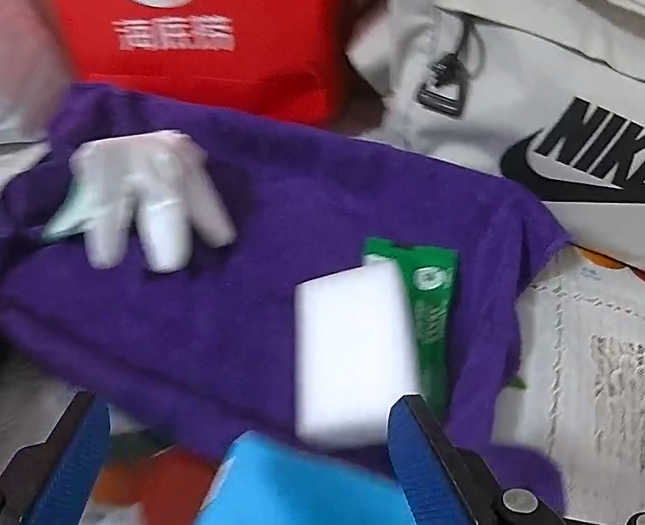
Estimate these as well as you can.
Q: Say the depth of pixel (252, 323). Report lengths in cm.
A: 26.0cm
Q: Find the depth of pixel (514, 88). Report lengths in cm.
A: 26.4cm
Q: State how much farther from the camera pixel (232, 83) is than pixel (361, 245). Report lengths in cm.
A: 4.6cm
